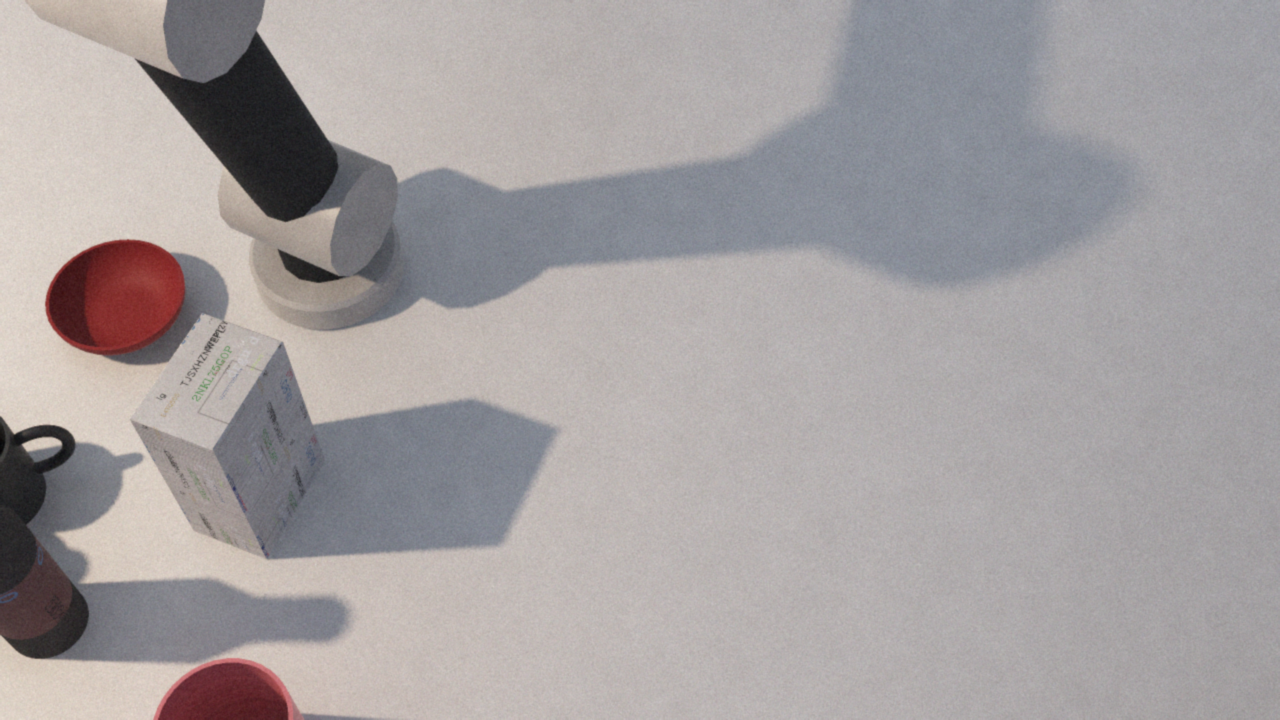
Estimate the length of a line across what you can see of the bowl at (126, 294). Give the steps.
Physical span ≈ 11.4 cm
Endpoints: (47, 314), (184, 280)
Span in the image = √((184 - 47)² + (314 - 280)²) = 141 px
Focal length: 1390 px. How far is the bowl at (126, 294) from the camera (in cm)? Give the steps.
Depth = focal length × physical span / span in the image = 1390 × 11.4 / 141 = 112.4 cm
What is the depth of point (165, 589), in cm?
106.6
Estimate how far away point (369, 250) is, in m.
1.162
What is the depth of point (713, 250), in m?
1.253
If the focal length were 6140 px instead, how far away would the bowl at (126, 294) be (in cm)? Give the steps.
Depth = focal length × physical span / span in the image = 6140 × 11.4 / 141 = 496.4 cm
